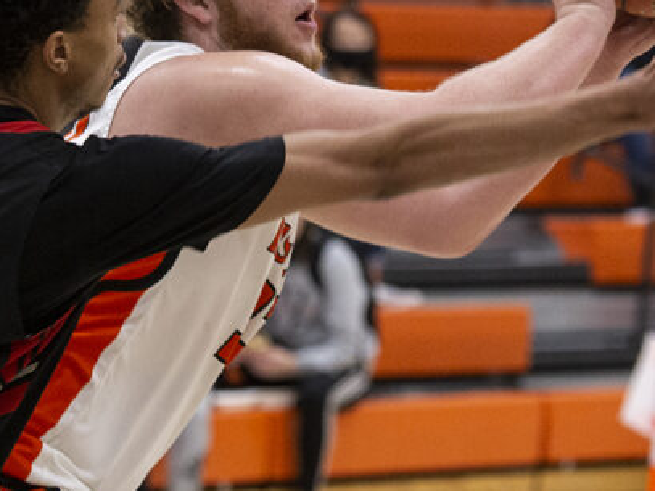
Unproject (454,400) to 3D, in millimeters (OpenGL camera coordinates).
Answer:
(520, -632, -17864)

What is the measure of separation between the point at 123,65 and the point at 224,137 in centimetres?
40

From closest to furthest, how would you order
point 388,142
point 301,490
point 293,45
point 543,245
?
point 388,142 < point 293,45 < point 301,490 < point 543,245

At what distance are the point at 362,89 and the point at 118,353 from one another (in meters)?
0.49

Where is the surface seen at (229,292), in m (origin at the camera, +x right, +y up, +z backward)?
(-0.13, -0.06, -5.91)

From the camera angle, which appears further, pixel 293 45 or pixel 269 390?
pixel 269 390

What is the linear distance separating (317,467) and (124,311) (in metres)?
10.7

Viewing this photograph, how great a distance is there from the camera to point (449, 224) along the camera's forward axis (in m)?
5.80

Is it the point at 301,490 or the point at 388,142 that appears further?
the point at 301,490

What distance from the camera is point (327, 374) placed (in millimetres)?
16475

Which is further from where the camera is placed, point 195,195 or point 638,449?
point 638,449

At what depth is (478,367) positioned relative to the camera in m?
18.8

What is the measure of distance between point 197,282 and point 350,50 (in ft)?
40.2

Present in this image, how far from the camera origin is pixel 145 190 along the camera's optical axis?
497 centimetres

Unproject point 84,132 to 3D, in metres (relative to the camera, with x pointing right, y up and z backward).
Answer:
(-0.35, 0.16, -6.33)

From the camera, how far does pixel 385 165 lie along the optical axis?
4.98 m

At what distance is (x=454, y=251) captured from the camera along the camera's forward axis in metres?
5.86

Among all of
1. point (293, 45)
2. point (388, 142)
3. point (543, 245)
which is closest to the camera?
point (388, 142)

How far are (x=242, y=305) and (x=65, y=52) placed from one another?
794 mm

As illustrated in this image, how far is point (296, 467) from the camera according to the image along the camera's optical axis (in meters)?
16.8

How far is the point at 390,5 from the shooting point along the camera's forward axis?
22372mm

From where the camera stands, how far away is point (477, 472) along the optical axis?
1825 cm

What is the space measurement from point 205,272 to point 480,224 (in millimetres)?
375
